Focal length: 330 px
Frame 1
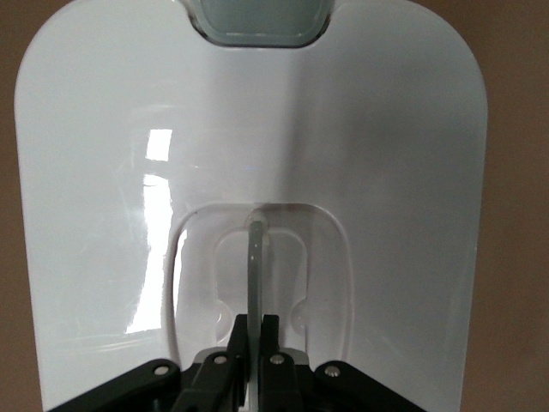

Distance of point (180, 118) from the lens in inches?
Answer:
7.4 inches.
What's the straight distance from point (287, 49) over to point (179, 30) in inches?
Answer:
2.3 inches.
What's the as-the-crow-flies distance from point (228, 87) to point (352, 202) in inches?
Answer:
3.9 inches.
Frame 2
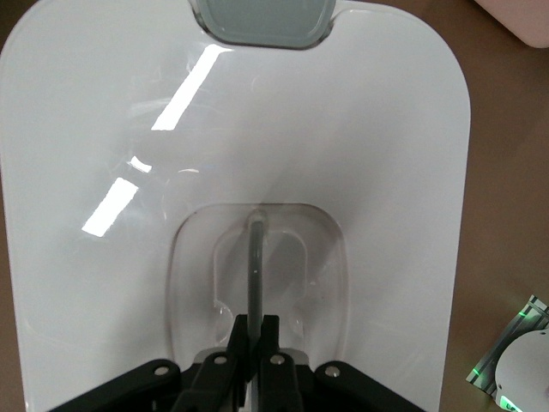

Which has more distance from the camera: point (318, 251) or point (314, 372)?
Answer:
Point (318, 251).
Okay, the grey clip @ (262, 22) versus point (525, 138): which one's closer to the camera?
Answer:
The grey clip @ (262, 22).
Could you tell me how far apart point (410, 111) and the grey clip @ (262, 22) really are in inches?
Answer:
3.6 inches.
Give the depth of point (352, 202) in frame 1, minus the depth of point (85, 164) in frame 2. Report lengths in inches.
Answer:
1.5 inches.
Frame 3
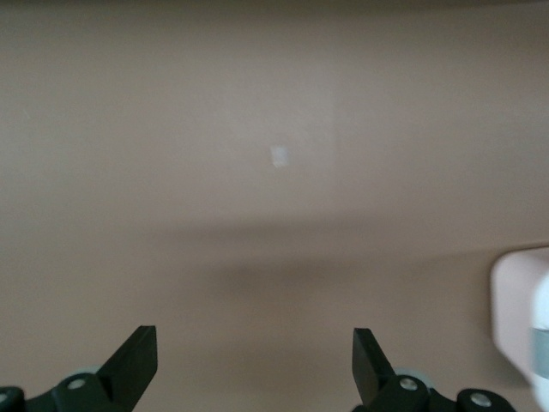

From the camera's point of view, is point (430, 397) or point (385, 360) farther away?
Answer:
Point (385, 360).
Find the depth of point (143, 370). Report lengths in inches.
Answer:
5.4 inches.
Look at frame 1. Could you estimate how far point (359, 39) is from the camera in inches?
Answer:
7.4 inches.
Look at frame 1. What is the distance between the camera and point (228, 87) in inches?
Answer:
7.3 inches.
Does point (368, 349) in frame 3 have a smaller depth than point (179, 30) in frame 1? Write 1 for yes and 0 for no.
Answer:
1
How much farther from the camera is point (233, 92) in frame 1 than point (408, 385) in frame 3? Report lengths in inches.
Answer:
3.3 inches.
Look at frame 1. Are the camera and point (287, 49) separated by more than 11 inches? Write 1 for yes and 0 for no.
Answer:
0
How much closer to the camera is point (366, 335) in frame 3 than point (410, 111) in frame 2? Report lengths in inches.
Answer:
1.6 inches.
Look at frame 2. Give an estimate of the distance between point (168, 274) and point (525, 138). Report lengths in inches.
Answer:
21.9 inches.
